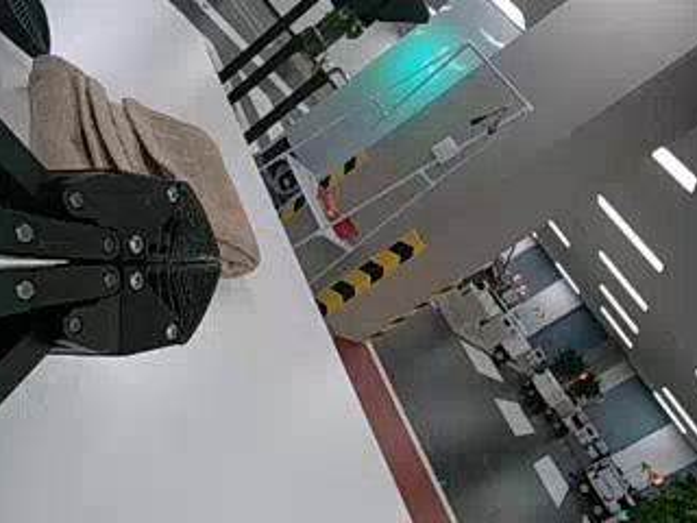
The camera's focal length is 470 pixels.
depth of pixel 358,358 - 313 cm
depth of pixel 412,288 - 283 cm
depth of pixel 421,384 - 402 cm
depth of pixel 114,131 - 43 cm
